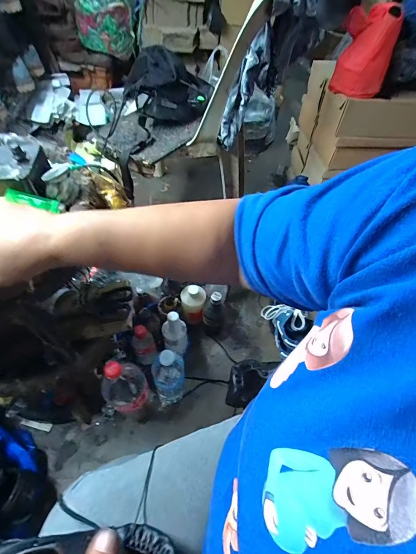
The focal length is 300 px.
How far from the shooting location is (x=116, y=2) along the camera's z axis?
1.301m

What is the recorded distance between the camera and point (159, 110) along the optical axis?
870 mm

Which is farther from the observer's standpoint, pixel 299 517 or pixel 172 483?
pixel 172 483

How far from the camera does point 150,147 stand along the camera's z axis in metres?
0.833

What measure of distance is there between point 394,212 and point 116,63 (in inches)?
70.19

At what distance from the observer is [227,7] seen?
1.548 meters

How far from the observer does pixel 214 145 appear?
35.45 inches

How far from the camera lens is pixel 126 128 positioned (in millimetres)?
919

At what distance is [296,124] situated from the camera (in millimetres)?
1326

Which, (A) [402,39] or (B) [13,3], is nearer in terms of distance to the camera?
(A) [402,39]

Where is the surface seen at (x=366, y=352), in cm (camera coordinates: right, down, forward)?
(8.8, 4.2, 16.3)

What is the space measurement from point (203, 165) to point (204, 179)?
0.079m

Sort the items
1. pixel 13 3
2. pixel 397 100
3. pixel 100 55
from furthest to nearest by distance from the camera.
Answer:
pixel 100 55 → pixel 13 3 → pixel 397 100

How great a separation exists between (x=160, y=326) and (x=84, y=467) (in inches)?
15.52

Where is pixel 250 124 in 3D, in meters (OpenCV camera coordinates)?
(0.205, -0.740, 1.467)

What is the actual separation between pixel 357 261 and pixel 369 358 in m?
0.058

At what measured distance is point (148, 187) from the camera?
4.264ft

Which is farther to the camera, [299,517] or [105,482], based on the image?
[105,482]

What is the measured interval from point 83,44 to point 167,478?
1786 millimetres

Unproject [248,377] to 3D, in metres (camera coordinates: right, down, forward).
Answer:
(0.092, 0.229, 0.671)

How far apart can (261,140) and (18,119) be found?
3.535 ft

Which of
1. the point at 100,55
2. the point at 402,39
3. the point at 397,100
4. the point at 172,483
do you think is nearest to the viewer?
the point at 172,483

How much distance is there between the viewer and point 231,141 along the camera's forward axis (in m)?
0.924
